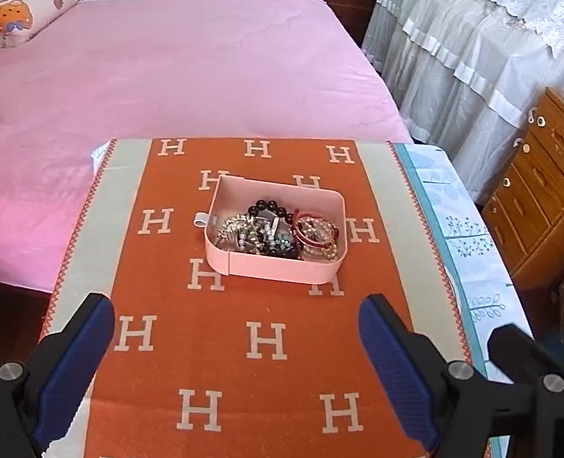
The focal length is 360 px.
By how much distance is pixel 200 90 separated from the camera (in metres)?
1.122

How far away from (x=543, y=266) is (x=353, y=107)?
1.096 metres

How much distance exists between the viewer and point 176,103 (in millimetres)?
1055

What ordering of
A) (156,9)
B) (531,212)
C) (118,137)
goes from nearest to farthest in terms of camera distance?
(118,137), (531,212), (156,9)

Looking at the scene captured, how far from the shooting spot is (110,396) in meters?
0.377

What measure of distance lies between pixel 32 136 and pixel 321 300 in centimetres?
96.8

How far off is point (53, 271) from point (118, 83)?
0.708m

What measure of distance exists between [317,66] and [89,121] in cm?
87.9

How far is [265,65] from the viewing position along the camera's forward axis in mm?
1296

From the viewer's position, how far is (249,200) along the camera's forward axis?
1.953 feet

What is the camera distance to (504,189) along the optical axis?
1.440 m

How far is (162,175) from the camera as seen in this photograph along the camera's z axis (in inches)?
24.71

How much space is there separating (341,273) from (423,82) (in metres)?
1.773

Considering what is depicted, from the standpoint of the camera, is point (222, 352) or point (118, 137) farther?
point (118, 137)

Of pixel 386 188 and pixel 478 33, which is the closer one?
pixel 386 188

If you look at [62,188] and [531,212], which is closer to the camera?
[62,188]

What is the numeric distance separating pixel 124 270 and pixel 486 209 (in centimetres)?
162.3

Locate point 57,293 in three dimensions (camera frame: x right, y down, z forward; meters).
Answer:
(-0.318, 0.100, 0.446)

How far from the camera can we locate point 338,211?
1.904 feet

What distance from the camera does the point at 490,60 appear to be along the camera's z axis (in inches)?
51.44

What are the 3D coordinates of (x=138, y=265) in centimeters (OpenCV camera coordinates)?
(-20.7, 5.5, 50.3)

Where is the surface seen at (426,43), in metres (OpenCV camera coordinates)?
(0.856, -1.026, 1.767)

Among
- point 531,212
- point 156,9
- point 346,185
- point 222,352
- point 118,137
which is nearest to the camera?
point 222,352
